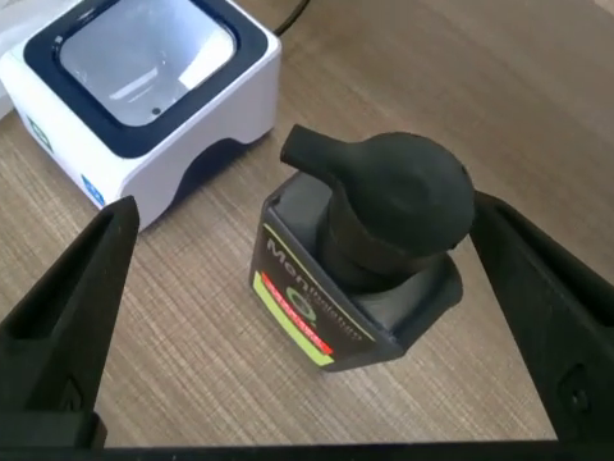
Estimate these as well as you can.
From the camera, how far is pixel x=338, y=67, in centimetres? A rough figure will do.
Looks like 31 centimetres.
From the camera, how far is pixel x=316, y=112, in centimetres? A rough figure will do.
Looks like 28 centimetres.
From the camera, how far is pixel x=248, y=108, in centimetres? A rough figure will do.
Looks like 21 centimetres.
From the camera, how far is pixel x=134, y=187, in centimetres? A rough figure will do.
Looks like 18 centimetres.
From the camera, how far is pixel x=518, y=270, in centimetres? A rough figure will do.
Looks like 10 centimetres.
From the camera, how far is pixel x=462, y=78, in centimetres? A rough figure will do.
Looks like 33 centimetres.
